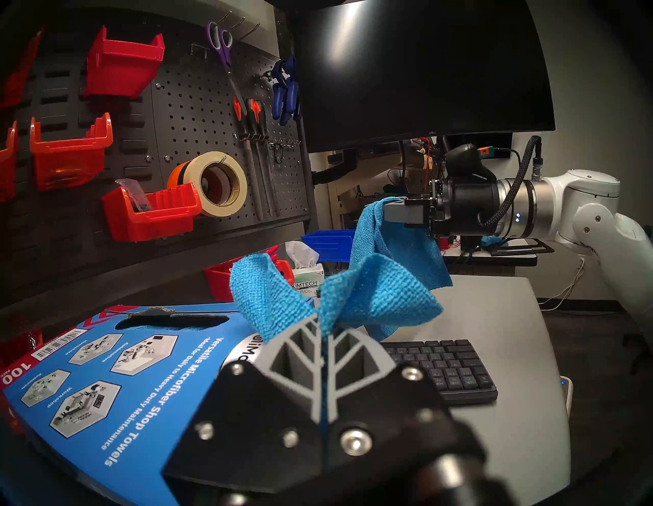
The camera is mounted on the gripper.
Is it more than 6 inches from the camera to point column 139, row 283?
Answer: yes
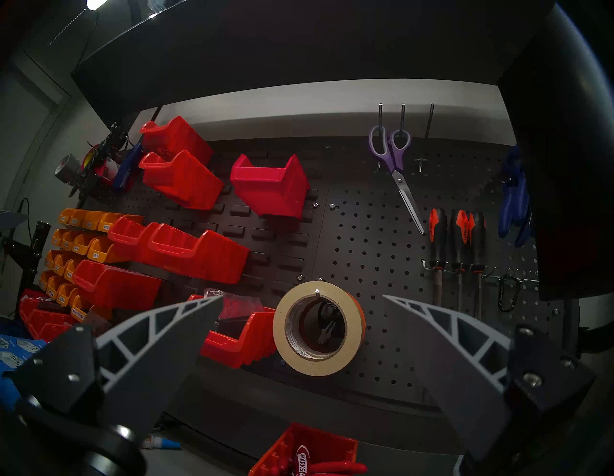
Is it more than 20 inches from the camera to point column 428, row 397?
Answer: no
